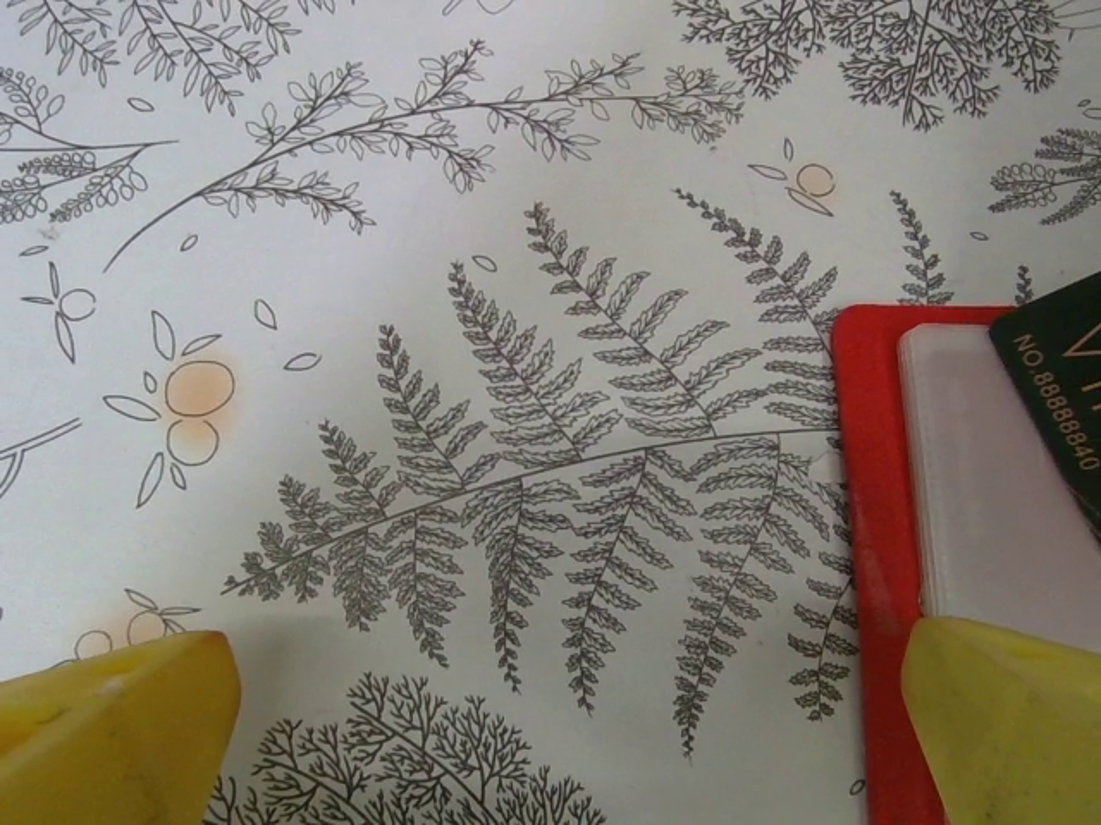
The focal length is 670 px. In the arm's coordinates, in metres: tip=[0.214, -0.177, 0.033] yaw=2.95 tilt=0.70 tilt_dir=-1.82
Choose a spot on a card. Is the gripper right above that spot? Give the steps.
Card: at (1045, 342)
Going straight down, the gripper lands at: (563, 644)
Error right in the picture ≈ 0.083 m
Error up in the picture ≈ 0.049 m
Picture right, in the arm's axes = (cos(yaw), sin(yaw)) = (cos(2.95), sin(2.95)) = (-0.982, 0.190)
Picture up, in the arm's axes = (-sin(yaw), cos(yaw)) = (-0.190, -0.982)
Move = error right · picture right + error up · picture up = 0.083 · (-0.982, 0.190) + 0.049 · (-0.190, -0.982) = (-0.091, -0.032) m
Target = tip + move = (0.214, -0.177) + (-0.091, -0.032) = (0.123, -0.209) m
Length of the move = √((-0.091)² + (-0.032)²) = 0.096 m
Lined up (within 0.02 m)? 0.096 ≥ 0.02, so no
